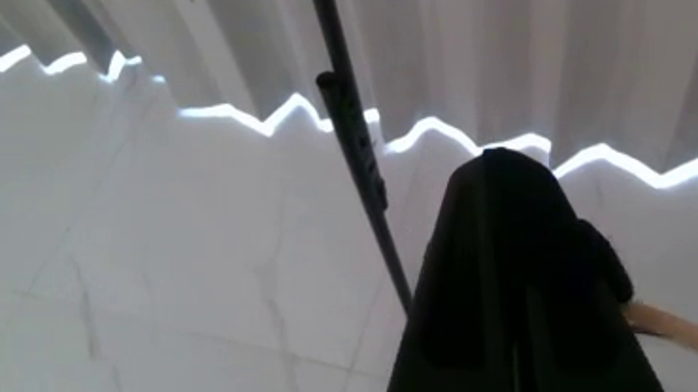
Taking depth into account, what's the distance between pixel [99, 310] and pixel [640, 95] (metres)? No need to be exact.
1.3

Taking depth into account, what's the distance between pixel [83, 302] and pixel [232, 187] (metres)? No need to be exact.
0.4

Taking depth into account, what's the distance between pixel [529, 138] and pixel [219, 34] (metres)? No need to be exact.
0.7

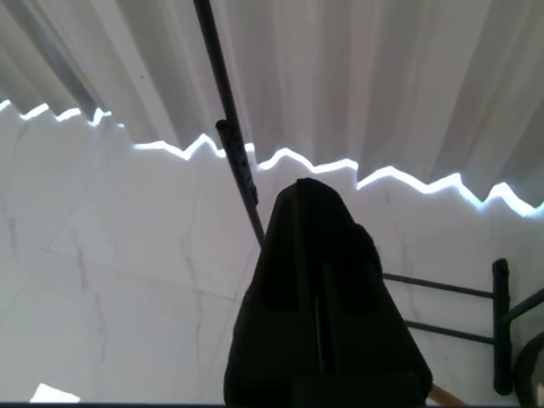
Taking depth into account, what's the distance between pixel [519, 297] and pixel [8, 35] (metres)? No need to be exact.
2.1

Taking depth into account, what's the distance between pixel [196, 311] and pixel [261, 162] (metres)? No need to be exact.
0.6

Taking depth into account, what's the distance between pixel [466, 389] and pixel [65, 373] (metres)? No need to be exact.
1.2

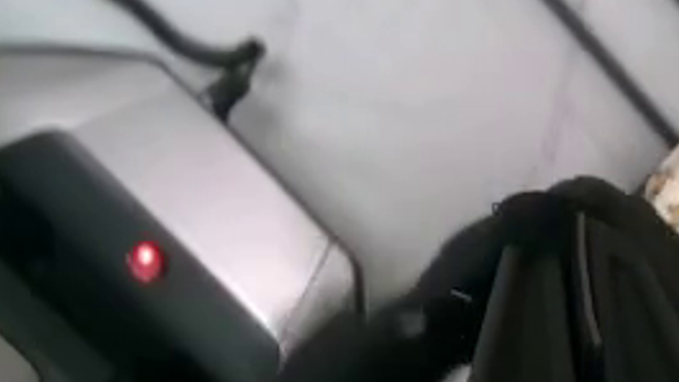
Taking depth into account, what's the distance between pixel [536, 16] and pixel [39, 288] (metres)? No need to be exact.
0.6

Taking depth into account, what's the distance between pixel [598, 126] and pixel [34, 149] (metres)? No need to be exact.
0.6

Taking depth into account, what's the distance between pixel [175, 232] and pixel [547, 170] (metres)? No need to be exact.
0.5

